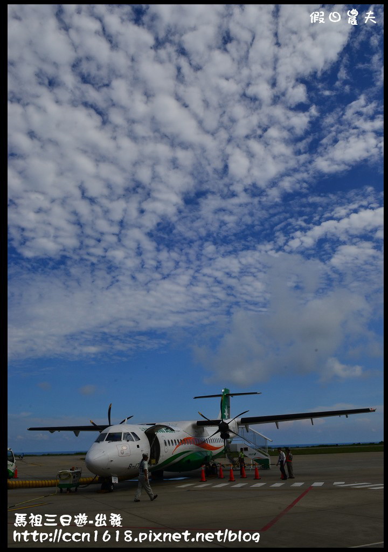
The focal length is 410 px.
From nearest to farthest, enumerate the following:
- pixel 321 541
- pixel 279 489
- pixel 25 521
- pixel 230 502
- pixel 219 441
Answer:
pixel 321 541, pixel 25 521, pixel 230 502, pixel 279 489, pixel 219 441

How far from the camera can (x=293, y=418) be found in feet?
84.7

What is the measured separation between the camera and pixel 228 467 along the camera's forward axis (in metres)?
35.1

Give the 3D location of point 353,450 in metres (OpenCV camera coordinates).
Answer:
(26.86, 29.40, 68.38)

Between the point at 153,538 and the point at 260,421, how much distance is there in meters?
19.5

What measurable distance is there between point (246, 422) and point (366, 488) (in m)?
12.0

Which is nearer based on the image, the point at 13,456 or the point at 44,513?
the point at 44,513

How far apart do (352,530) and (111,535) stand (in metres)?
5.50

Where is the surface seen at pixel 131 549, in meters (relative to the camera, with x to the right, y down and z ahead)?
(-1.25, 5.46, 8.14)

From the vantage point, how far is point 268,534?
895cm

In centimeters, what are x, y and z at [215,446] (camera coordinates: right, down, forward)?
(152, 1182, 2827)

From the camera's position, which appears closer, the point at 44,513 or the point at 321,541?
the point at 321,541

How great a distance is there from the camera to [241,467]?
81.0 ft

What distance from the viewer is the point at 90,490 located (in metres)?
19.2

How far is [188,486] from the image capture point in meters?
20.0

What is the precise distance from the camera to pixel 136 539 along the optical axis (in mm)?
8883

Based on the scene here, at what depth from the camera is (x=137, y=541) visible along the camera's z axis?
8727 mm

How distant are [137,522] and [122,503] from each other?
3901 mm

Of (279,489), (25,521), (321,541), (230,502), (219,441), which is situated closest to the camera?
(321,541)

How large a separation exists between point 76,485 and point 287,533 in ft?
41.7

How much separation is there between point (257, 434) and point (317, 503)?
52.9ft

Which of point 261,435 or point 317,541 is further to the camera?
point 261,435

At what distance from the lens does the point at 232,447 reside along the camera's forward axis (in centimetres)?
2912
